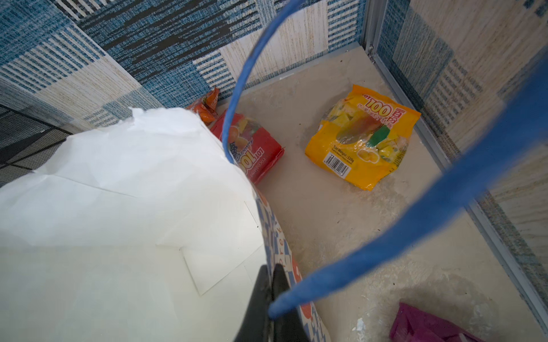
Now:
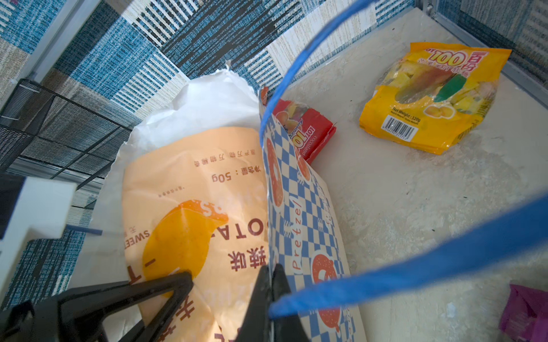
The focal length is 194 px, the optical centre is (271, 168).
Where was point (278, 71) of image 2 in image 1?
[231, 75]
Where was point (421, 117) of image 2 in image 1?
[355, 158]
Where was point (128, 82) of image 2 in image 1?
[23, 54]
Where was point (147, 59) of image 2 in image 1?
[56, 31]
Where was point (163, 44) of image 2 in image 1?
[82, 19]
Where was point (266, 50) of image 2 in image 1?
[219, 52]
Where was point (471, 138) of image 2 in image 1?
[388, 179]
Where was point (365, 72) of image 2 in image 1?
[314, 98]
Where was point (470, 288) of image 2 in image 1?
[374, 305]
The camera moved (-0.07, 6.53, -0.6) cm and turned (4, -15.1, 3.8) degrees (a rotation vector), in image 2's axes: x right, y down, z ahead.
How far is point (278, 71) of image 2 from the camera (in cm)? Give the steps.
Match in image 1: (231, 75)
Lens distortion: small
With the camera's turn undone = (231, 75) rotated by (-4, 15.1, -3.8) degrees = (278, 94)
Parallax in y = 94 - 71 = 23 px
Pixels from centre = 94 - 168 = -74 px
Depth = (focal length * move down - pixels from centre * move ahead) / parallax = (194 * 6.53 - (-74) * (-0.6)) / 23 = (1266.82 - 44.4) / 23 = 1222.42 / 23 = 53.1 cm
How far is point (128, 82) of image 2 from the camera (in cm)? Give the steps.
Match in image 1: (23, 54)
Lens distortion: small, but non-square pixels can throw off triangulation
Depth by eye: about 50.5 cm
